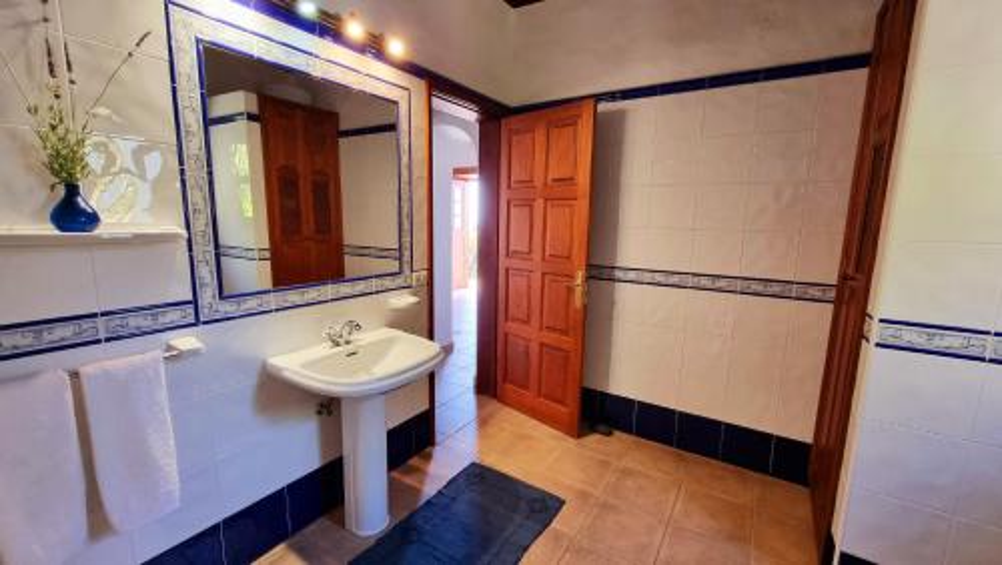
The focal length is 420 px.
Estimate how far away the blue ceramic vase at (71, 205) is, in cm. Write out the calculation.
Edges: (49, 216), (100, 216)
Actual span ≈ 13.2 cm
Span in the image = 100 − 49 = 51 px
Distance from the camera = focal length × actual span ÷ span in the image = 420 × 13.2 ÷ 51 = 108.7 cm
